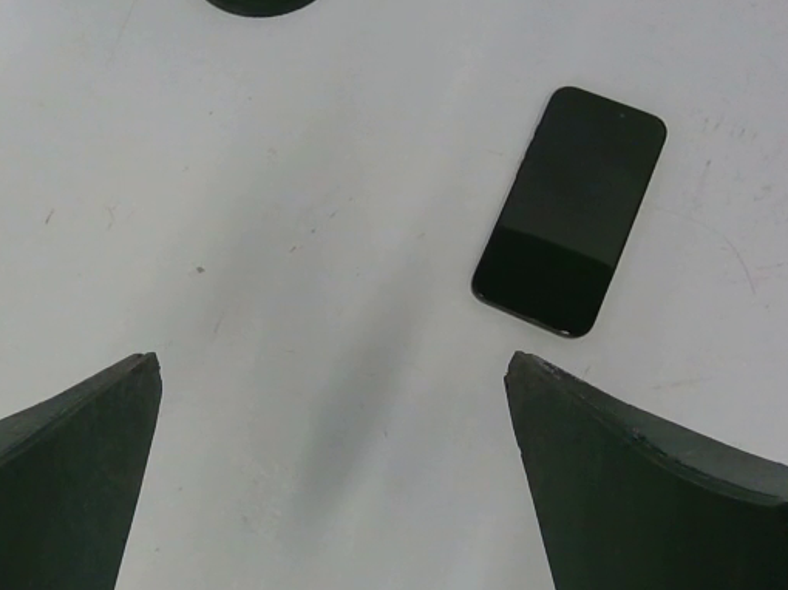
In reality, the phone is 0.071 meters wide.
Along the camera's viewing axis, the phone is 0.343 meters out.
